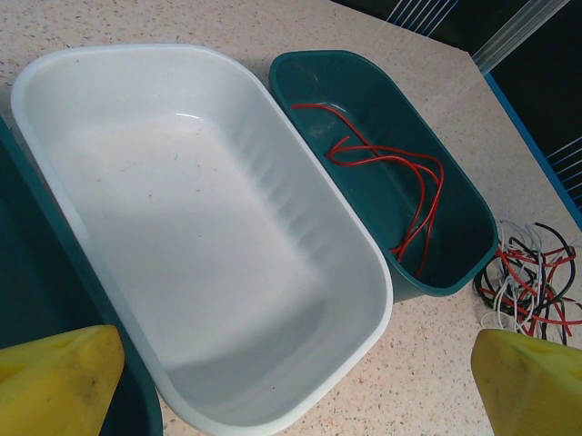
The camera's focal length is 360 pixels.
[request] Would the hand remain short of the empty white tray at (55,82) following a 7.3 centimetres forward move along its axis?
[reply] yes
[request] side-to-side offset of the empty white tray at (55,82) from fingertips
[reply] left 14.4 centimetres
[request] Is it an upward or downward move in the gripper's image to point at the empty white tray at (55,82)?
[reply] up
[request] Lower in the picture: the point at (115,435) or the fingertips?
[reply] the point at (115,435)
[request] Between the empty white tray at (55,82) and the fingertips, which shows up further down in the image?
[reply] the fingertips
